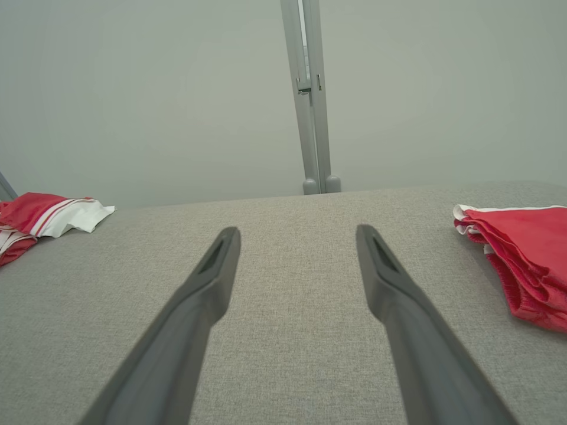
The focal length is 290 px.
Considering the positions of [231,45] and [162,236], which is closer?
[162,236]

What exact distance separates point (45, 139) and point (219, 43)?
0.555 m

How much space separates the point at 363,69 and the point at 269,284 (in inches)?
20.54

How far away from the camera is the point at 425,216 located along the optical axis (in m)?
0.378

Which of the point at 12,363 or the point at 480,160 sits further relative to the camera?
the point at 480,160

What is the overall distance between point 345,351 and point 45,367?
0.940 ft

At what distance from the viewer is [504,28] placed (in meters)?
0.542

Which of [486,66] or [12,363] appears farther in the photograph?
[486,66]

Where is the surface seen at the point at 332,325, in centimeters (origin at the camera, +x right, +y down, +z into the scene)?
(4.5, 10.3, 26.5)

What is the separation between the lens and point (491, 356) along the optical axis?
22.5 centimetres

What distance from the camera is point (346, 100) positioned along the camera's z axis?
0.651 m

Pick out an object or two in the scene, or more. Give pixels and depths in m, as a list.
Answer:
- garment (19,230): 0.449 m

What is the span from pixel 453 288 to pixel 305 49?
0.545 metres

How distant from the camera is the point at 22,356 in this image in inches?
11.37

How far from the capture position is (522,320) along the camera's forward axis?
24.4 cm

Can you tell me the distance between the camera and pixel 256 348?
0.843ft

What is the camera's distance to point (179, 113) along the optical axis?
701 mm

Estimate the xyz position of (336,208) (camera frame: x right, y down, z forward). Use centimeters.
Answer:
(7.8, -0.6, 42.5)
